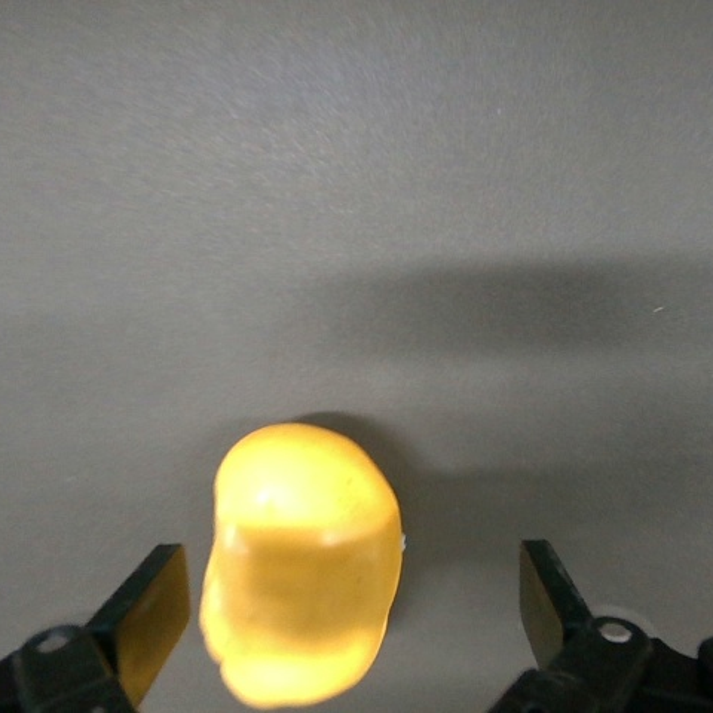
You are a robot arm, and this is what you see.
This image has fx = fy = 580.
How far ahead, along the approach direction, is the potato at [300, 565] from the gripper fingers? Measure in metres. About 0.007 metres
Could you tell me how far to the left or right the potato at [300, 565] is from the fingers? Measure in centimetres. Left 1.7 centimetres
